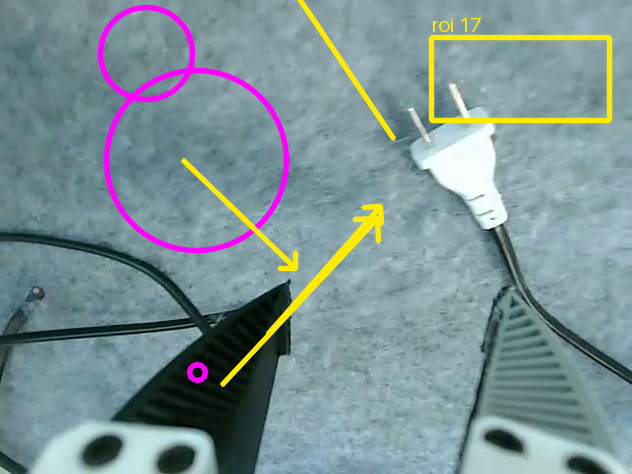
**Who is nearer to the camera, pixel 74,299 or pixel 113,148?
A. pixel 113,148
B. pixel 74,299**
A.

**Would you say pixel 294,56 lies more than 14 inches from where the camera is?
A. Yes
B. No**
B.

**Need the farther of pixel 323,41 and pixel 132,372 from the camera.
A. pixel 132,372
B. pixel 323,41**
A.

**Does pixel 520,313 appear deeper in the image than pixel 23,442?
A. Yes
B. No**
B.

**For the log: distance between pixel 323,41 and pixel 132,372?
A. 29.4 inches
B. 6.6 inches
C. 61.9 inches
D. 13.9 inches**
B.

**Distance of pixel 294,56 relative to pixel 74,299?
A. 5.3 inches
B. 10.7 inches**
A.

